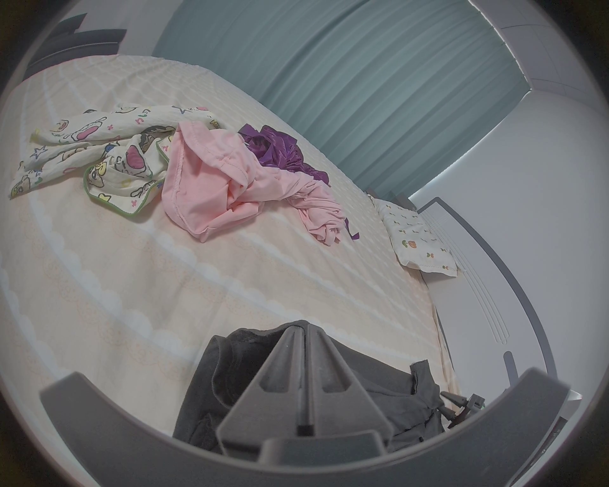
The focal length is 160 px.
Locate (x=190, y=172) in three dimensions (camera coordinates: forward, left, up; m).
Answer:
(0.172, 0.142, 0.090)

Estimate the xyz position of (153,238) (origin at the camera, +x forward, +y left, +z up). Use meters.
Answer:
(0.129, 0.149, 0.005)

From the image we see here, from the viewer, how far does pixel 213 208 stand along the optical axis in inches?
6.52

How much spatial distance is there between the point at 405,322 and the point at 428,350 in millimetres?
206

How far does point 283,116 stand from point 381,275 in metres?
1.379

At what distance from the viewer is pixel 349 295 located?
0.298 metres

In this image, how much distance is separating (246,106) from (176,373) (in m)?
0.949

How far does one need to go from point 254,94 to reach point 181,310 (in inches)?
62.34

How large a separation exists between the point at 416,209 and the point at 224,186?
61.21 inches

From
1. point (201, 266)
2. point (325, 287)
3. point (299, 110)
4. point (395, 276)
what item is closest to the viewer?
point (201, 266)

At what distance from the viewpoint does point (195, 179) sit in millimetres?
175

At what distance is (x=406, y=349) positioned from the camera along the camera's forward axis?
0.333 metres

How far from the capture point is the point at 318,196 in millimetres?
341

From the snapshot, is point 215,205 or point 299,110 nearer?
point 215,205

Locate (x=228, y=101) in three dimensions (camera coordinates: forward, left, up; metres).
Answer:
(0.515, 0.315, 0.595)

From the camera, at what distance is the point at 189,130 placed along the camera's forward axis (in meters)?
0.148

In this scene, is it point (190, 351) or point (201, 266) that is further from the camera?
point (201, 266)

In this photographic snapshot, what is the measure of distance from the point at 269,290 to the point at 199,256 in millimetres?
88

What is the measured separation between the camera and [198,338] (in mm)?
116

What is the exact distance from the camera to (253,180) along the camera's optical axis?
0.655ft

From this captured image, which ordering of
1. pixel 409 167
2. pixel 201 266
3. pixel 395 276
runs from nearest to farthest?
pixel 201 266 → pixel 395 276 → pixel 409 167

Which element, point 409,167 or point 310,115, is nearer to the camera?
point 310,115

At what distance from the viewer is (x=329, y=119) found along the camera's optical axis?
1.130m
